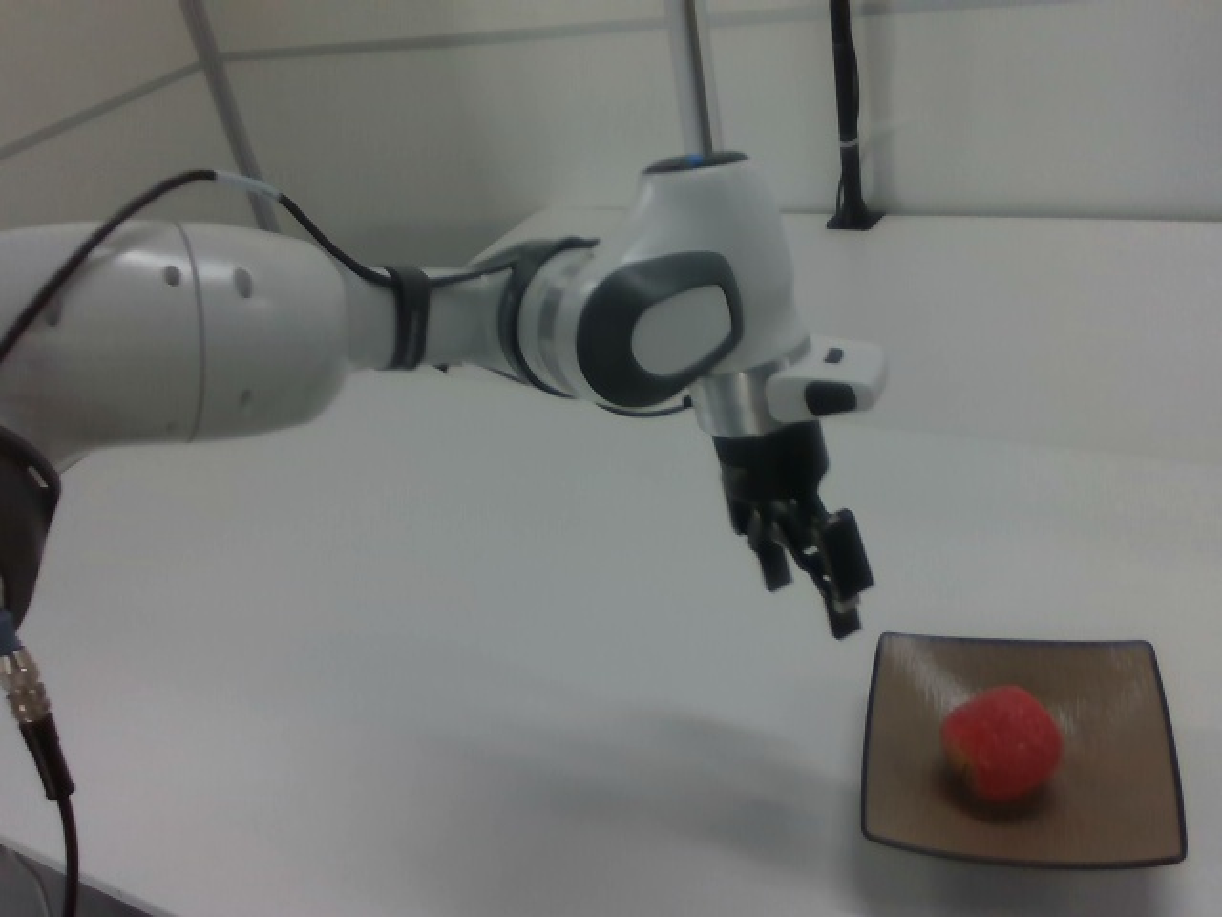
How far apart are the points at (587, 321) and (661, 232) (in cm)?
7.3
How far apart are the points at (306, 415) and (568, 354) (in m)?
0.16
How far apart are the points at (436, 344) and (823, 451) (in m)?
0.27
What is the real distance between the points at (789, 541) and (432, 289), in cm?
29.5
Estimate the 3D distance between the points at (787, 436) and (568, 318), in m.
0.18
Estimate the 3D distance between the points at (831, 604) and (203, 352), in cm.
45.7
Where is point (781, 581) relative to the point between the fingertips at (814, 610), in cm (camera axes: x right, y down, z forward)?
-1.9, -1.7, 3.6
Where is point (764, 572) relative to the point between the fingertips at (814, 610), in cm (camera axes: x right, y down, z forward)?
-3.3, -2.6, 2.7
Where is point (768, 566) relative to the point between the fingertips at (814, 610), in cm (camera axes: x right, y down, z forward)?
-3.0, -3.0, 2.7
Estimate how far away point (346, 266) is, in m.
0.68
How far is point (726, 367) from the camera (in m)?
0.74
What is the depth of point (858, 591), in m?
0.78
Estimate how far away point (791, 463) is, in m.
0.77
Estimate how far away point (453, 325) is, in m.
0.74
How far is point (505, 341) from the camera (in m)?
0.74
